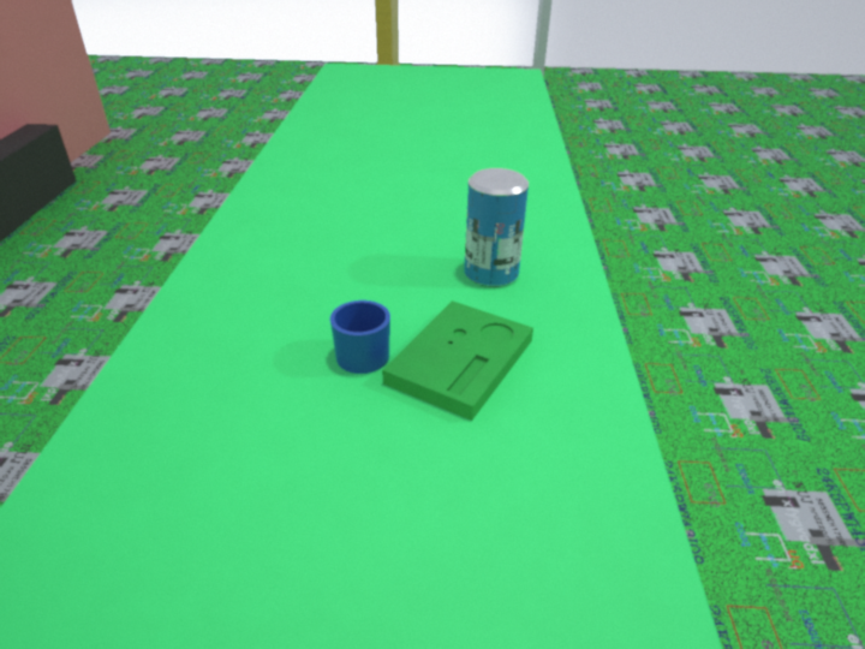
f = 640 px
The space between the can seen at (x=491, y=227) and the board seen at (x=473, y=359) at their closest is 6 cm.
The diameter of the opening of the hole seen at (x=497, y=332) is 3 cm.
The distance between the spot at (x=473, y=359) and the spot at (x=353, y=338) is 12 cm.
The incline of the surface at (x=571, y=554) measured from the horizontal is 0°.
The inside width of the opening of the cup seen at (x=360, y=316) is 5 cm.
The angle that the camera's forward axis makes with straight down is 54°.
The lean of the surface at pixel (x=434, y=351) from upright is 90°.
